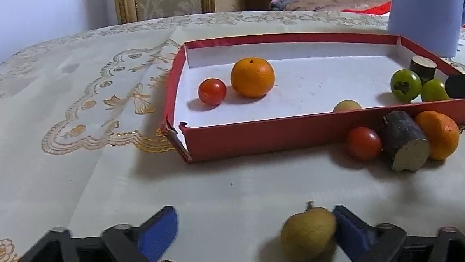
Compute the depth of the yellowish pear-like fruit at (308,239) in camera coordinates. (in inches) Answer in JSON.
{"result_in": 5.1}
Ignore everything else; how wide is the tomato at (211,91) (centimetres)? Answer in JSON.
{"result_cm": 2.7}
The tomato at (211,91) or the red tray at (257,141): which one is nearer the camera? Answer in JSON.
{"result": "red tray"}
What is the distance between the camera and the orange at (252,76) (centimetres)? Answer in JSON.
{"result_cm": 26.9}
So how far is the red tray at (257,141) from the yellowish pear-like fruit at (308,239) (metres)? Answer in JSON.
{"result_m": 0.088}
